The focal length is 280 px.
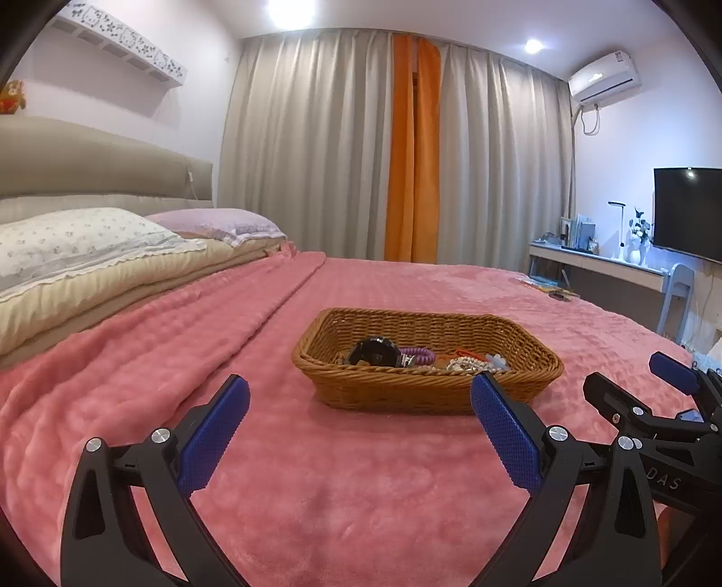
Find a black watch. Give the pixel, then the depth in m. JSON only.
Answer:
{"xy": [377, 352], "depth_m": 0.305}

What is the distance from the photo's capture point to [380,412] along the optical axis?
0.862ft

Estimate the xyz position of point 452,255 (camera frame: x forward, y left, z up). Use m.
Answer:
(2.098, -0.725, 0.343)

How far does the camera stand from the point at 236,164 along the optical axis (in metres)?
1.919

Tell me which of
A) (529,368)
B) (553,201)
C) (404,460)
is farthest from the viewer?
(553,201)

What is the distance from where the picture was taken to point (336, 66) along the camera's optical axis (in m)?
1.680

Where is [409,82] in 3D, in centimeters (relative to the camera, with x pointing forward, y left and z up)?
(172.0, -39.5, 175.2)

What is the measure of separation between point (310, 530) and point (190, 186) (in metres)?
1.670

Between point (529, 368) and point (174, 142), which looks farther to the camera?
point (174, 142)

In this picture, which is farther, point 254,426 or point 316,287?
point 316,287

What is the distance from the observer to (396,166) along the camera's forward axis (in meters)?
1.922

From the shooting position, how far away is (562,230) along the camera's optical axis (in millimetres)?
1954

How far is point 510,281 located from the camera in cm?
110.6

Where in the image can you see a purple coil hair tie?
(420, 355)

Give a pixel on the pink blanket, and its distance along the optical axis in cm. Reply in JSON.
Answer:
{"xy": [361, 488], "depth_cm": 16.9}

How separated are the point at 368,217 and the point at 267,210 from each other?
0.785 metres

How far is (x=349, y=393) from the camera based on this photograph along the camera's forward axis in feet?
0.826

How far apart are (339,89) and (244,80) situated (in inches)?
34.77

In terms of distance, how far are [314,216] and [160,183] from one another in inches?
46.33

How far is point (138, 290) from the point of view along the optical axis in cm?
38.8

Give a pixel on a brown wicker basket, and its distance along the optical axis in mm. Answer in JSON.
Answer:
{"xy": [406, 393], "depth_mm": 244}
